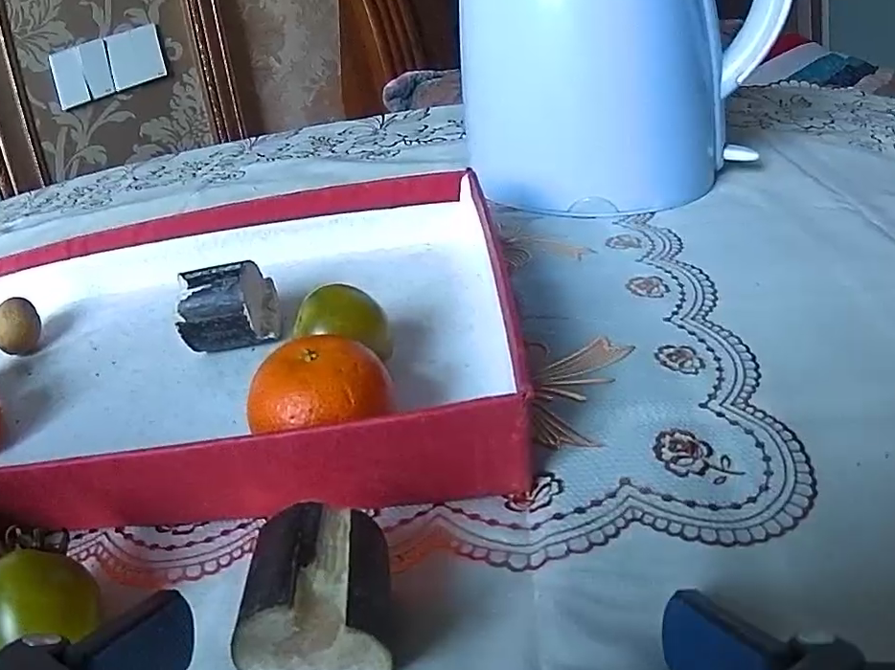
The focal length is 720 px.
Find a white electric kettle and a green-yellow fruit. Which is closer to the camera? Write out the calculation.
White electric kettle: at (595, 74), depth ≈ 32.8 cm
Green-yellow fruit: at (334, 307), depth ≈ 23.4 cm
Depths: 23.4 < 32.8
Closer: green-yellow fruit
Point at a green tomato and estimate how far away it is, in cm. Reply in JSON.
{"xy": [31, 592], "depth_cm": 15.1}
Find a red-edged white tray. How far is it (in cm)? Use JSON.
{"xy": [126, 428], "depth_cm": 25.0}
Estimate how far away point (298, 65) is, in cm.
115.4
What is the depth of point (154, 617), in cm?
11.0
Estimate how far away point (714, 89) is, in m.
0.348
